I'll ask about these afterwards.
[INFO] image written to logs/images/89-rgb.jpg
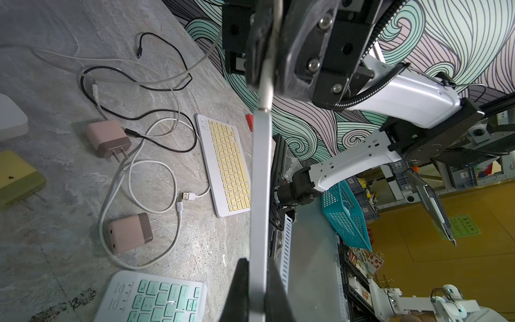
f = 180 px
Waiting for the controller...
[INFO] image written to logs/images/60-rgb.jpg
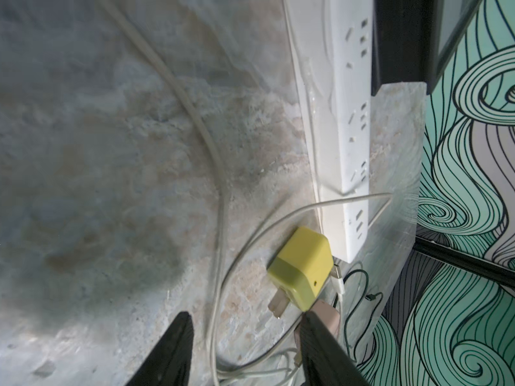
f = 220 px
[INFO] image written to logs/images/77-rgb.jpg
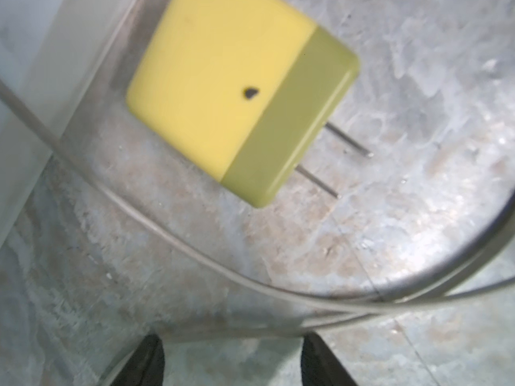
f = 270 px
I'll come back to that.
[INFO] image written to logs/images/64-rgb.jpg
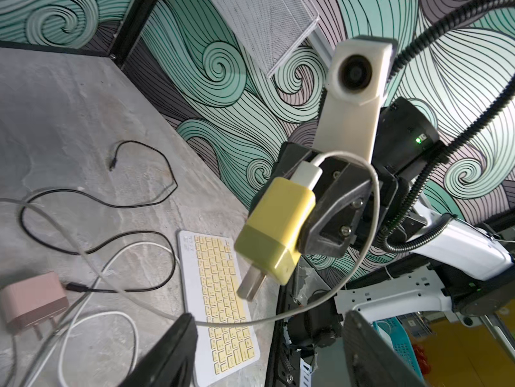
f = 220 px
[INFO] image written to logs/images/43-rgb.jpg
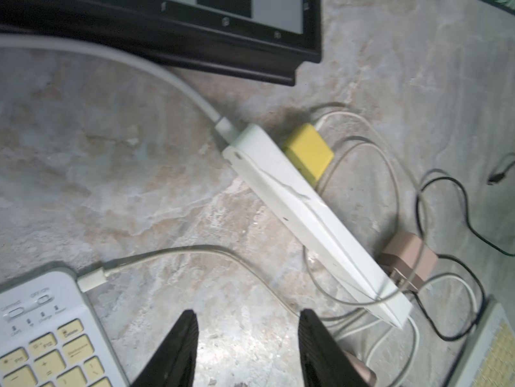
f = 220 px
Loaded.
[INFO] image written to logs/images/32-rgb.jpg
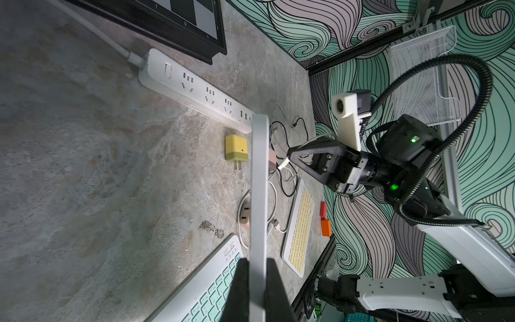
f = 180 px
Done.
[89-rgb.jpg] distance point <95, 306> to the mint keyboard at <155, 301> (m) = 0.070
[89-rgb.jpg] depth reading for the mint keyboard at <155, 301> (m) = 0.259
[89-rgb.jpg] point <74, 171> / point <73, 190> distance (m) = 0.026
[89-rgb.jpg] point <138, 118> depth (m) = 0.339
